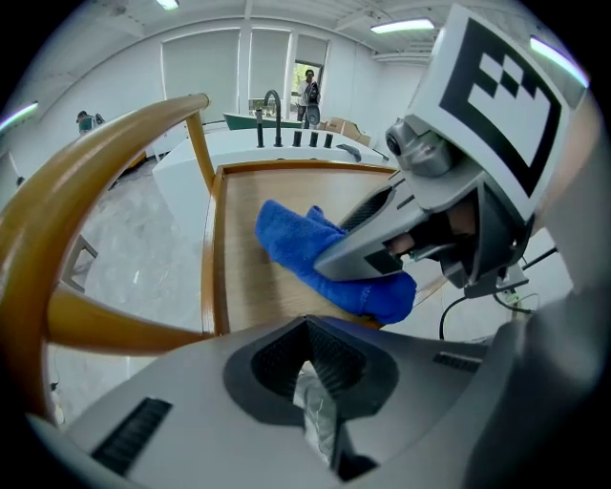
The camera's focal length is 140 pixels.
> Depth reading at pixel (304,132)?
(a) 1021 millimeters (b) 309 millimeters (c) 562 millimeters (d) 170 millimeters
(a) 1021 millimeters
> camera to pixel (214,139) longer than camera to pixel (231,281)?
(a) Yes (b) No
(a) Yes
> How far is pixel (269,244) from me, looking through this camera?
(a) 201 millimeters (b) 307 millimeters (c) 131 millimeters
(c) 131 millimeters
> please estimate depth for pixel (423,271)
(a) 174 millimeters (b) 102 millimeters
(a) 174 millimeters
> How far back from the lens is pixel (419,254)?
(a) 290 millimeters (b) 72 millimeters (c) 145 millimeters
(b) 72 millimeters
